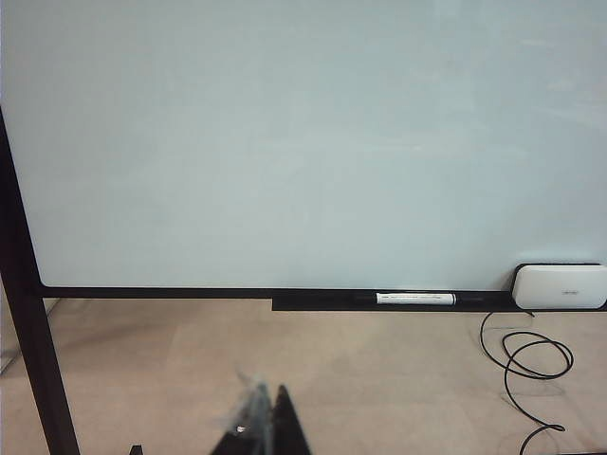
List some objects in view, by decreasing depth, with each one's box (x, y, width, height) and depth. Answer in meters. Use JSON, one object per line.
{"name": "white device", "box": [377, 293, 78, 12], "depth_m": 0.577}
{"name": "white device", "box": [512, 264, 95, 46], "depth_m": 0.568}
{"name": "whiteboard", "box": [2, 0, 605, 290], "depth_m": 0.509}

